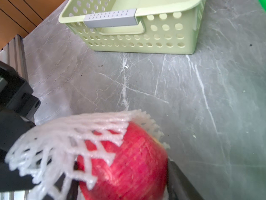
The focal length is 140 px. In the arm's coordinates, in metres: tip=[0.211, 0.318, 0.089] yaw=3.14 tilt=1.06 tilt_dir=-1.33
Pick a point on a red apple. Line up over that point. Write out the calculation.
Red apple: at (122, 168)
Where the gripper would land: (124, 169)
Gap right in the picture ≈ 0.008 m
Gap up in the picture ≈ -0.001 m
Picture right, in the arm's axes = (cos(yaw), sin(yaw)) = (cos(3.14), sin(3.14)) = (-1.000, 0.002)
Picture up, in the arm's axes = (-sin(yaw), cos(yaw)) = (-0.002, -1.000)
Move = gap right × picture right + gap up × picture up = 0.008 × (-1.000, 0.002) + (-0.001) × (-0.002, -1.000) = (-0.008, 0.001) m
Goal = tip + move = (0.211, 0.318) + (-0.008, 0.001) = (0.203, 0.319) m
Length of the move = √((-0.008)² + 0.001²) = 0.008 m
Lined up to begin with (within 0.02 m)? 0.008 < 0.02, so yes
